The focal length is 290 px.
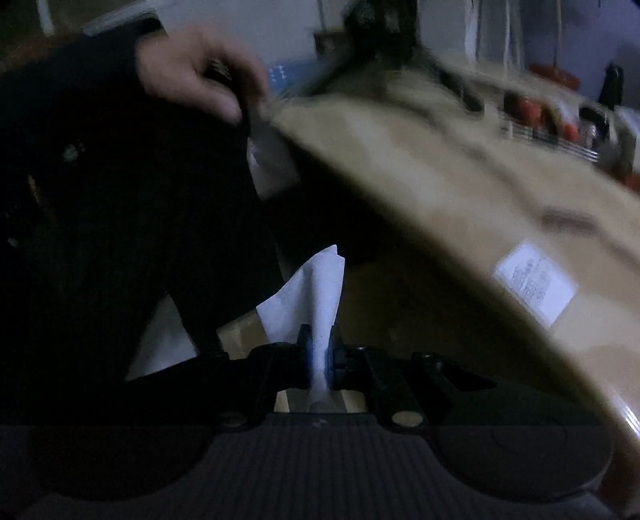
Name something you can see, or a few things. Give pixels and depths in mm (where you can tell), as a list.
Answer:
- white label (536, 280): 131 mm
- folded white paper (316, 292)

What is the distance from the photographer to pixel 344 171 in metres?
0.218

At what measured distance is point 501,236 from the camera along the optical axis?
155 millimetres

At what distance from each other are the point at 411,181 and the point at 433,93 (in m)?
0.241

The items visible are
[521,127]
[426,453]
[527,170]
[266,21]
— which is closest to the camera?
[426,453]

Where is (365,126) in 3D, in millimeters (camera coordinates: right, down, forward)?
(45, -132, 272)

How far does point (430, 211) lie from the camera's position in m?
0.177

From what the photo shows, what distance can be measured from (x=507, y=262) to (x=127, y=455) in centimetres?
17.7

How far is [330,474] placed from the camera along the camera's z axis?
0.041 metres

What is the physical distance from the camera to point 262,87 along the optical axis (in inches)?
8.25

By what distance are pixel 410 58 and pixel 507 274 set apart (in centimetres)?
23.4

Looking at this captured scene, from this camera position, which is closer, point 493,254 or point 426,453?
point 426,453

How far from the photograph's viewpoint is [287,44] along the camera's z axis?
2.010 m

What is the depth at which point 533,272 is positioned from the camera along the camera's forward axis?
0.134 meters

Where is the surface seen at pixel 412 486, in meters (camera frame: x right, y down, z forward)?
(0.015, 0.036, 0.036)

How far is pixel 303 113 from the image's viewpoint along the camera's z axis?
312 mm

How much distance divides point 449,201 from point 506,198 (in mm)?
46

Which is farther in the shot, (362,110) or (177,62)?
(362,110)
